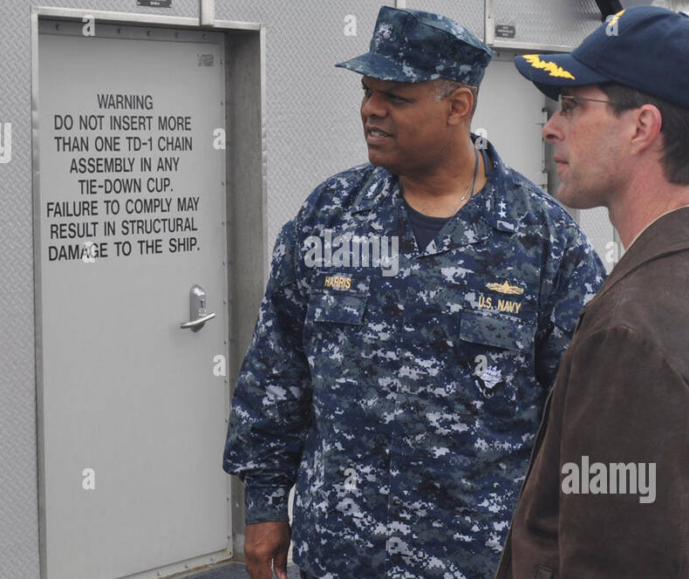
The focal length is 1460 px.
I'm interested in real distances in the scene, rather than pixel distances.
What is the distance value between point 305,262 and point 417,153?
377 millimetres

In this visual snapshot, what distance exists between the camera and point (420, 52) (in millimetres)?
3571

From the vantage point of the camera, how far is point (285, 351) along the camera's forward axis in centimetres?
360

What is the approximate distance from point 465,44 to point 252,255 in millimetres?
3304

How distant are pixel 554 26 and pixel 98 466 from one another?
12.6ft

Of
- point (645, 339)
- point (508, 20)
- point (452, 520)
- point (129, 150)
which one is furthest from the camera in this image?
point (508, 20)

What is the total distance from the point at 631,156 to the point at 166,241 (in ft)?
14.7

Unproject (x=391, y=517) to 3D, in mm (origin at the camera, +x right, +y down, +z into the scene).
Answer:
(107, 522, 3348)

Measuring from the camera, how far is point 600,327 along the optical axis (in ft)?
6.70

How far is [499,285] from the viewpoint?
3.42 metres

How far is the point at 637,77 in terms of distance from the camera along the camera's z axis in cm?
222

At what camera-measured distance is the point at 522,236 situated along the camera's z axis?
137 inches

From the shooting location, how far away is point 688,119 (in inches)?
87.9

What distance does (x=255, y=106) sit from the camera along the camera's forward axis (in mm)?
6704

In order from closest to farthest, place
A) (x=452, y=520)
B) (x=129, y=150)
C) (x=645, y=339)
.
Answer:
1. (x=645, y=339)
2. (x=452, y=520)
3. (x=129, y=150)

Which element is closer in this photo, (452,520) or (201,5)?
(452,520)

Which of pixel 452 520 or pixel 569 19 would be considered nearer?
pixel 452 520

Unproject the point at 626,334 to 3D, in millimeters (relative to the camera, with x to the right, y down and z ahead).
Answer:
(386, 62, 2000)

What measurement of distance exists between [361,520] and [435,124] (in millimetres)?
966

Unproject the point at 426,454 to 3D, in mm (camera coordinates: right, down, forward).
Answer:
(187, 378, 3346)

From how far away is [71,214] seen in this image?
613 cm

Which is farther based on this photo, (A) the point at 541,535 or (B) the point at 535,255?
(B) the point at 535,255

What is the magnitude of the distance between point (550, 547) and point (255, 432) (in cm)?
154
